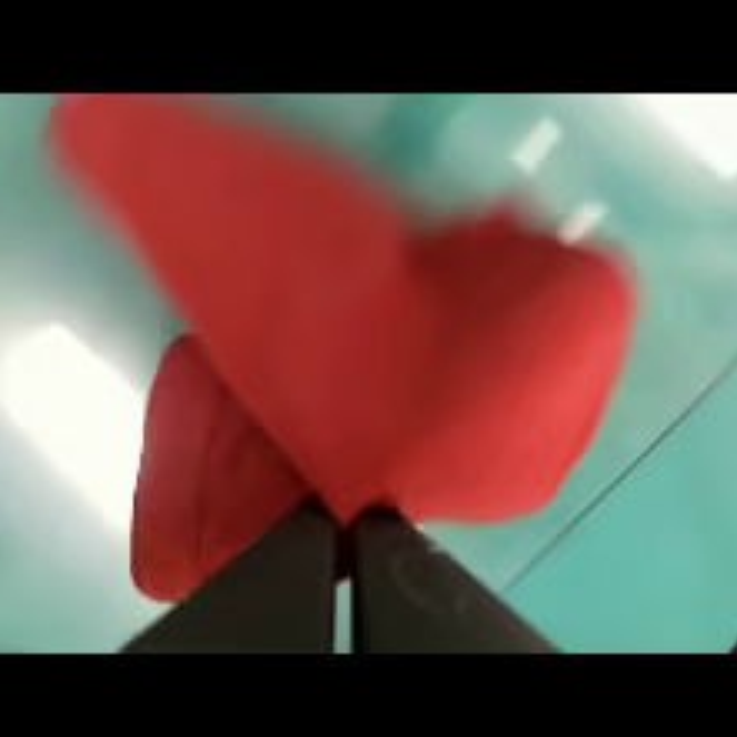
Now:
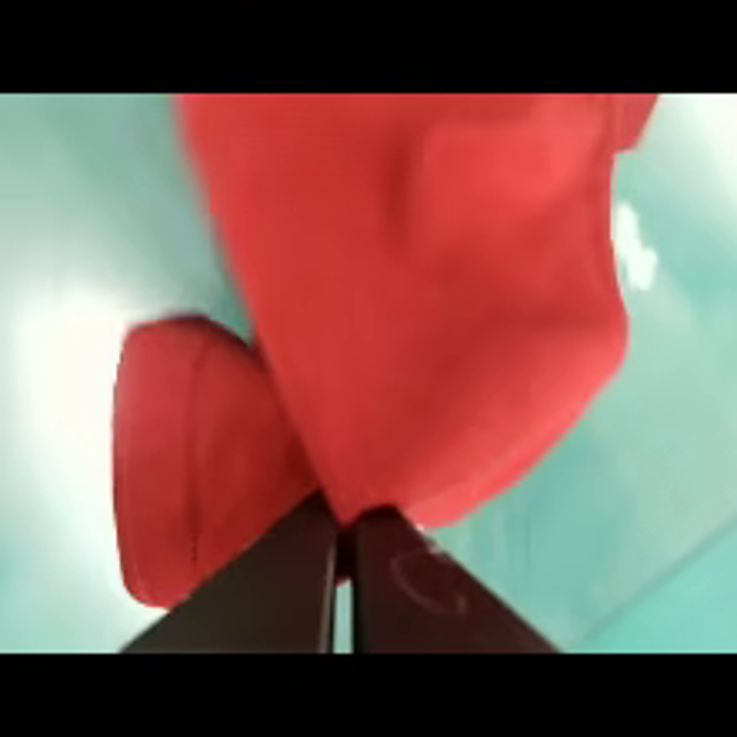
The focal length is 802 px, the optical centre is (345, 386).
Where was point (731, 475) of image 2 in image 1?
[690, 360]
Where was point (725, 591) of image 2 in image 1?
[691, 476]
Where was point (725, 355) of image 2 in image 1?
[674, 239]
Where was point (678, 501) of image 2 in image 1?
[639, 393]
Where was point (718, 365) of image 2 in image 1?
[668, 250]
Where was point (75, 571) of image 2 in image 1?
[37, 533]
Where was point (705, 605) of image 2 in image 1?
[673, 491]
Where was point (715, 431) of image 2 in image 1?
[670, 318]
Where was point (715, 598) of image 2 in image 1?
[682, 483]
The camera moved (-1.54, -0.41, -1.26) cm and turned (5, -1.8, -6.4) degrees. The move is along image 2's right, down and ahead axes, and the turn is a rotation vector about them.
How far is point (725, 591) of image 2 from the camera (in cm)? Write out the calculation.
Match in image 1: (691, 476)
Lens distortion: small
Corrected for the turn = (691, 476) rotated by (-5, 1.8, 6.4) degrees = (711, 590)
Shift in x = 711 - 725 = -14 px
Pixels from centre = 711 - 345 = 366 px
Depth = (focal length × move right - pixels from centre × move ahead) / shift = (802 × (-1.54) - 366 × (-1.26)) / (-14) = (-1235.08 - (-461.16)) / (-14) = -773.92 / (-14) = 55.3 cm
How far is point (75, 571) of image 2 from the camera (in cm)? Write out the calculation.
Match in image 1: (37, 533)
Lens distortion: small
Corrected for the turn = (37, 533) rotated by (-5, 1.8, 6.4) degrees = (42, 570)
Shift in x = 42 - 75 = -33 px
Pixels from centre = 42 - 345 = -303 px
Depth = (focal length × move right - pixels from centre × move ahead) / shift = (802 × (-1.54) - (-303) × (-1.26)) / (-33) = (-1235.08 - 381.78) / (-33) = -1616.86 / (-33) = 49.0 cm
